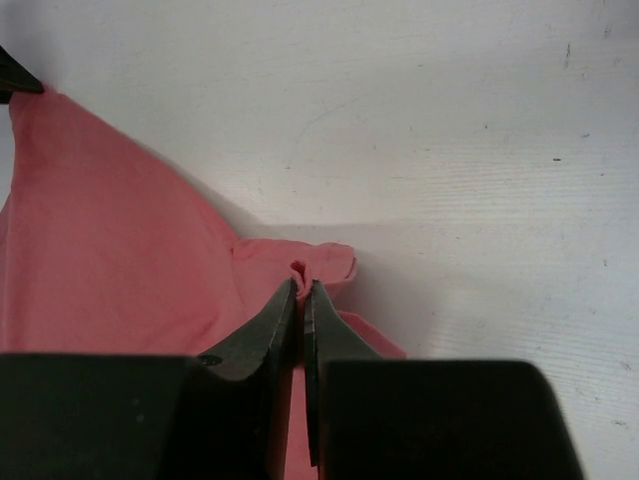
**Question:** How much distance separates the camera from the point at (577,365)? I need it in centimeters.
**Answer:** 25.5

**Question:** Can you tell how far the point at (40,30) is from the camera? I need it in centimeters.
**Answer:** 46.8

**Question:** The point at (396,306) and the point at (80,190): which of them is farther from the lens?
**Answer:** point at (80,190)

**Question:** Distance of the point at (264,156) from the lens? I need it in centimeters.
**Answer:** 34.7

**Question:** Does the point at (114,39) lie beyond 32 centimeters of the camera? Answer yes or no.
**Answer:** Yes.

